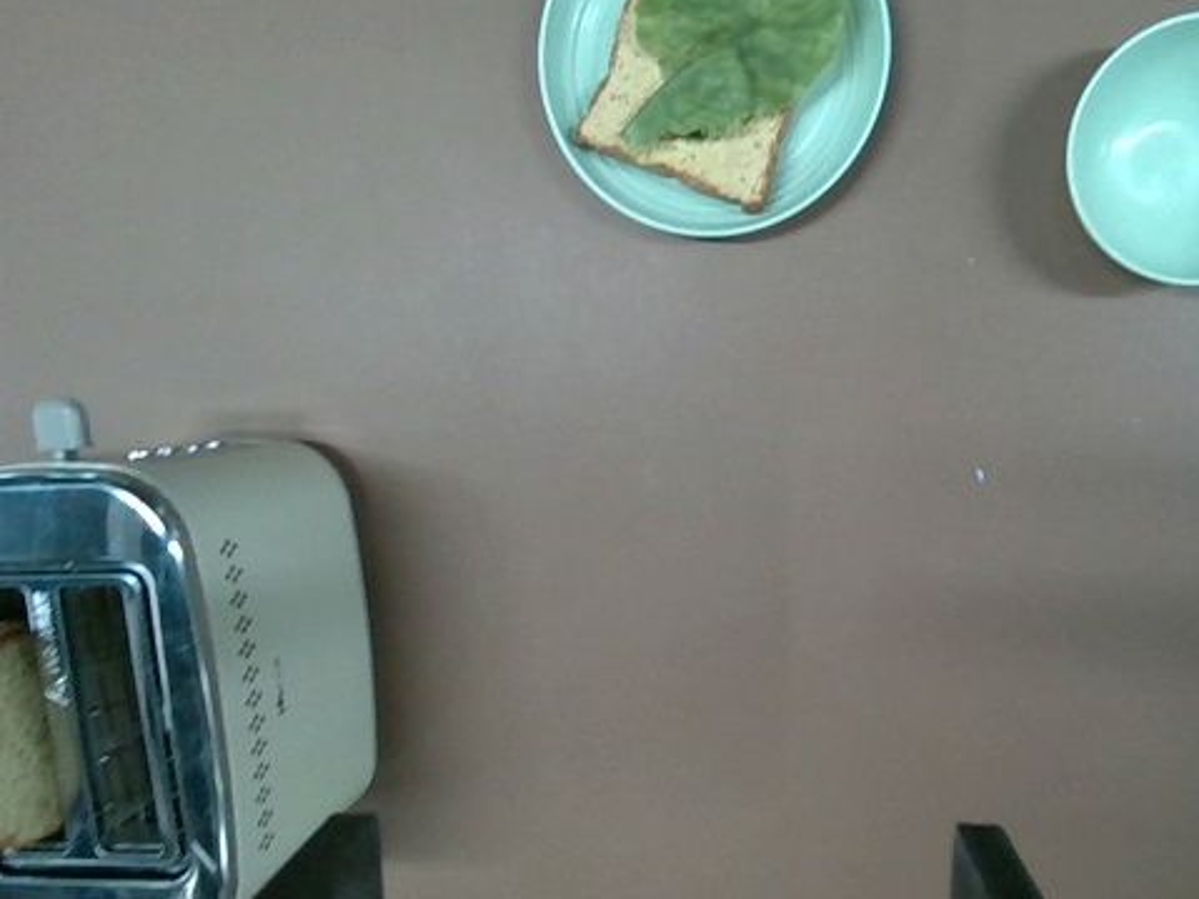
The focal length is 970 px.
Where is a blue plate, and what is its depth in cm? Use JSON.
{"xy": [834, 121], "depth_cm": 55.3}
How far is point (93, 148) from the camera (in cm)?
61.1
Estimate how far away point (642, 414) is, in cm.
59.6
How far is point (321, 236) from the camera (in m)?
0.603
